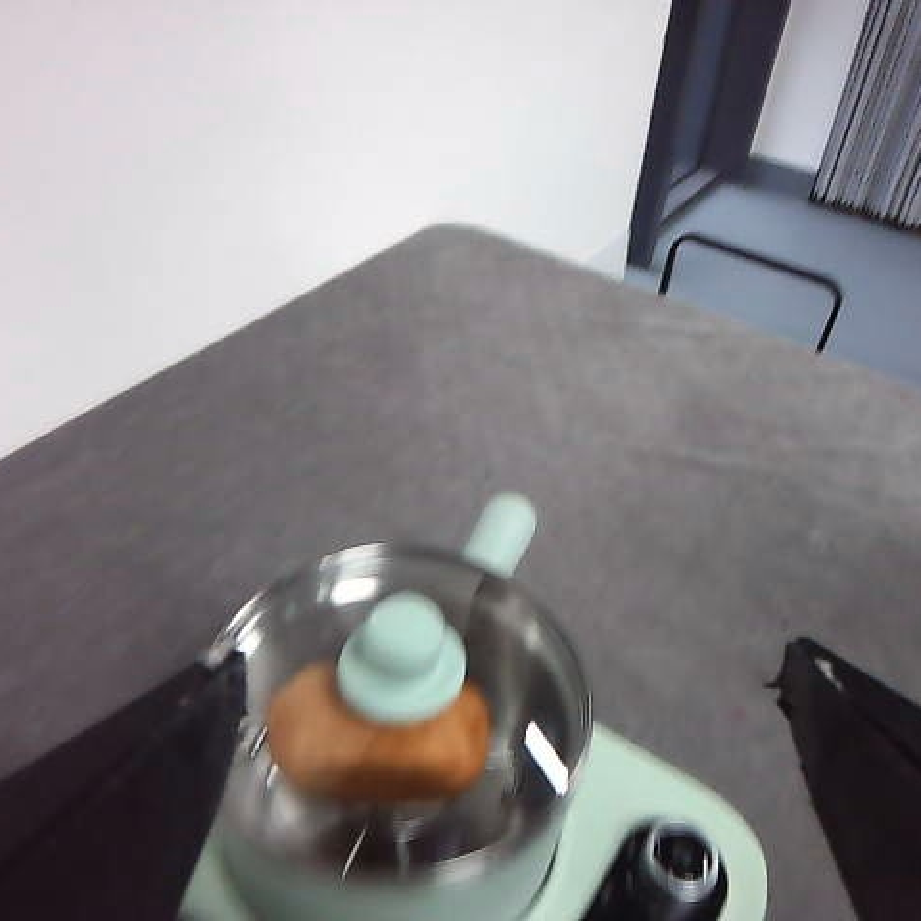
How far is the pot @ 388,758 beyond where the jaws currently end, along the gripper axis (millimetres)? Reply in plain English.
Along the tool axis, the pot @ 388,758 sits beyond the tool tip by 171 millimetres.

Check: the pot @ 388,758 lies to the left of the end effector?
yep

